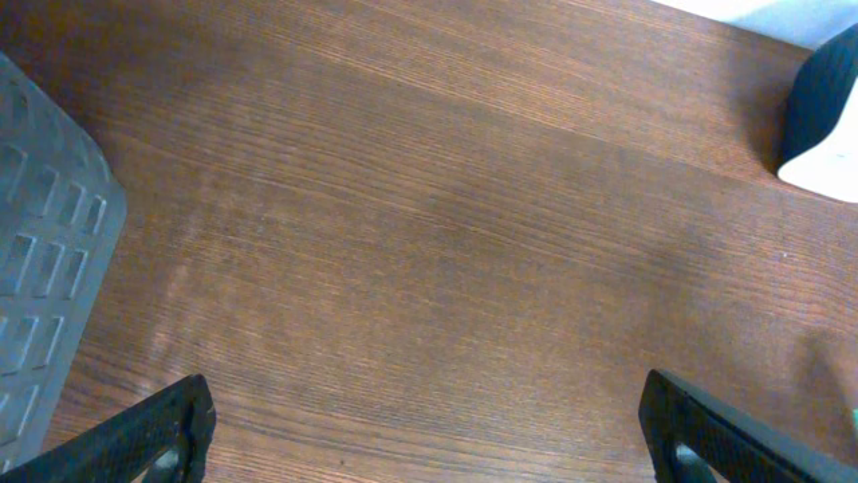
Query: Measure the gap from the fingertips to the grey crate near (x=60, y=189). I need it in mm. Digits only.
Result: 224
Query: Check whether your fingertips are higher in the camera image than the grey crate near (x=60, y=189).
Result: no
